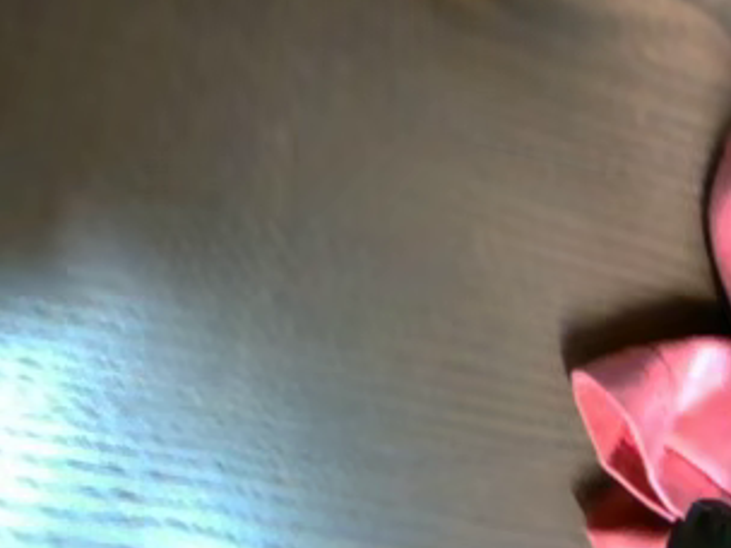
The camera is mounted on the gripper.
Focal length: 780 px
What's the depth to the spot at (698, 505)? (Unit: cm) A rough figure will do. approx. 10cm
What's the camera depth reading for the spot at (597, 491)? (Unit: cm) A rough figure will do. approx. 21cm
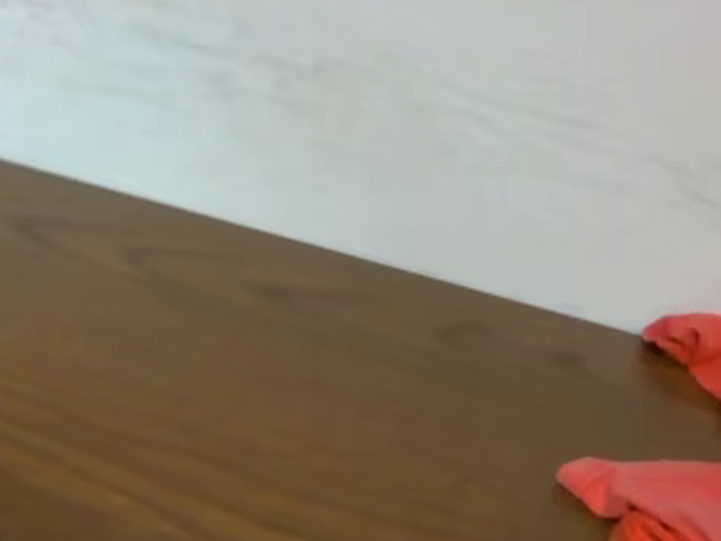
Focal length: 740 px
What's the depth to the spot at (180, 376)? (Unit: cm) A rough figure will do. approx. 43cm
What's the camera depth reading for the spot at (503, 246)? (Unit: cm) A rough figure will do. approx. 61cm
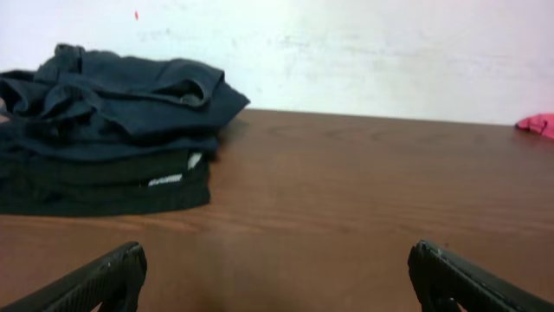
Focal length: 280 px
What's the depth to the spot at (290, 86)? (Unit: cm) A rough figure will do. approx. 60cm
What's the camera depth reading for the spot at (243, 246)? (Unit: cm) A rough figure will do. approx. 30cm
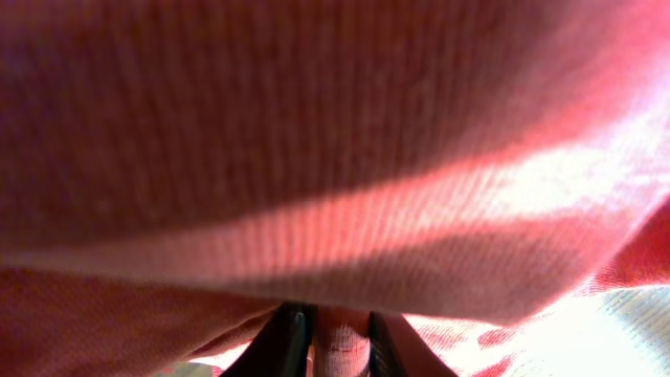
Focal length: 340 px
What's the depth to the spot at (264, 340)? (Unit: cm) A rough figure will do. approx. 7cm
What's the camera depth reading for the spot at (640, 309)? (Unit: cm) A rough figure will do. approx. 13cm
